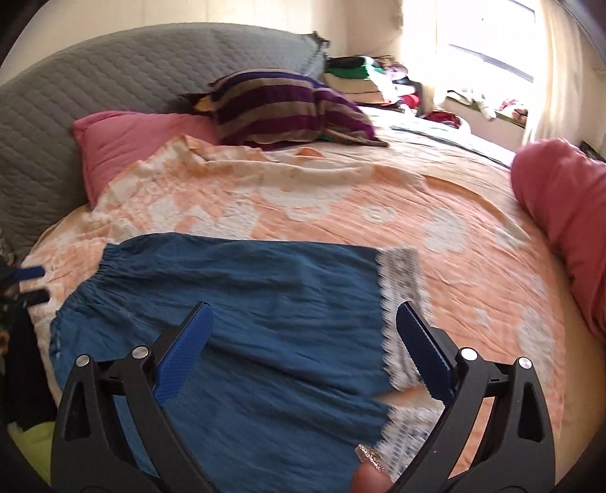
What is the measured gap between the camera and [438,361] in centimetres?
6.5

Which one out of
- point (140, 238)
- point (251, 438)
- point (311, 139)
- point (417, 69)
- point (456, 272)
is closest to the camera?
point (251, 438)

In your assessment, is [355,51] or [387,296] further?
[355,51]

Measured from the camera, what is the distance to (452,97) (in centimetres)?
177.9

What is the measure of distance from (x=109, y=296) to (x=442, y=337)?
381mm

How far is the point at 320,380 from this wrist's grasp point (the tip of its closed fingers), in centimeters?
11.5

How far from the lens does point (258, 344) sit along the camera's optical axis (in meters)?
0.216

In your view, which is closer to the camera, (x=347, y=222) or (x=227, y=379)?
(x=227, y=379)

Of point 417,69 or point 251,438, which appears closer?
point 251,438

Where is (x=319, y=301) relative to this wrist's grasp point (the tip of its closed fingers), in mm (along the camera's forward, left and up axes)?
(147, -18, -37)

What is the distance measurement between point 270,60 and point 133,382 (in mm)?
1437

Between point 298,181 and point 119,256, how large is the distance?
0.393 metres

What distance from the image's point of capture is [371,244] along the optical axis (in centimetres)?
35.5

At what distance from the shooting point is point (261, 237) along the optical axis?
37.3cm

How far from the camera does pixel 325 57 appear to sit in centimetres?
142.6

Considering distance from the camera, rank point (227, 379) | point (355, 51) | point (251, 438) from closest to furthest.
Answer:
point (251, 438) < point (227, 379) < point (355, 51)

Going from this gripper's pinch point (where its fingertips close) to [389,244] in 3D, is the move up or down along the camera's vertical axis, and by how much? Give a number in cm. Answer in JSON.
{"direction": "up", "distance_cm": 3.1}

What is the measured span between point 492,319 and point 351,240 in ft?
0.829

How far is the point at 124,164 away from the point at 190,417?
614 mm

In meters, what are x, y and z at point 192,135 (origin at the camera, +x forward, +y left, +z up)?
(0.592, 0.333, 0.318)

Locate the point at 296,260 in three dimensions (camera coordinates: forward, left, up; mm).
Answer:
(313, 9, -26)

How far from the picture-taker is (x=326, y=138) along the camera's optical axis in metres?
0.725

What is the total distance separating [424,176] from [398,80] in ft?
5.960

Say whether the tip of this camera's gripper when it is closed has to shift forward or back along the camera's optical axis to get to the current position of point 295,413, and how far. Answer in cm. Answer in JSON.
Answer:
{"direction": "forward", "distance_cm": 3.5}

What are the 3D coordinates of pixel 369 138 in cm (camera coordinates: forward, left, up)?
(72.8, -23.0, 35.4)

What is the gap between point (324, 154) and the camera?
633 millimetres

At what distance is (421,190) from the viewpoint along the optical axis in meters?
0.477
